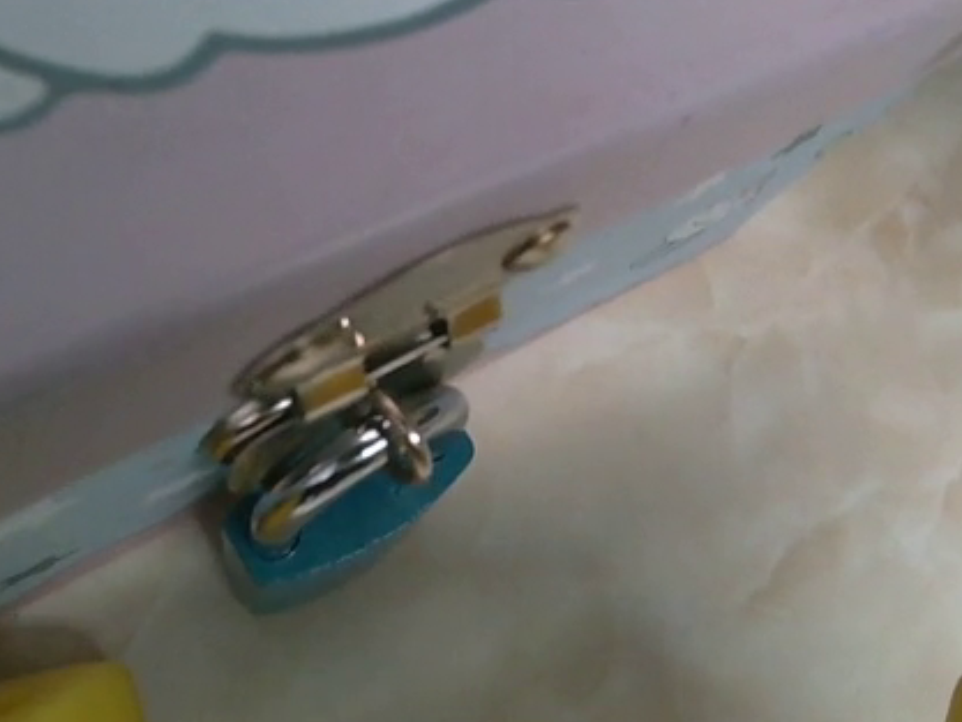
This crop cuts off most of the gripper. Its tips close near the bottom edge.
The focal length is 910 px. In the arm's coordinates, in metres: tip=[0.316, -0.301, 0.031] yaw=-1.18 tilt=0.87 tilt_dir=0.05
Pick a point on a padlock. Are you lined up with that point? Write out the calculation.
Padlock: at (347, 520)
Spot straight below the gripper: (488, 711)
Offset right in the image ≈ -0.022 m
Offset up in the image ≈ 0.019 m
Image right, in the arm's axes = (cos(yaw), sin(yaw)) = (cos(-1.18), sin(-1.18)) = (0.381, -0.925)
Image up, in the arm's axes = (-sin(yaw), cos(yaw)) = (0.925, 0.381)
Move = offset right × image right + offset up × image up = -0.022 × (0.381, -0.925) + 0.019 × (0.925, 0.381) = (0.009, 0.028) m
Target = tip + move = (0.316, -0.301) + (0.009, 0.028) = (0.325, -0.273) m
Length of the move = √(0.009² + 0.028²) = 0.029 m
Lined up (within 0.02 m)? 0.029 ≥ 0.02, so no
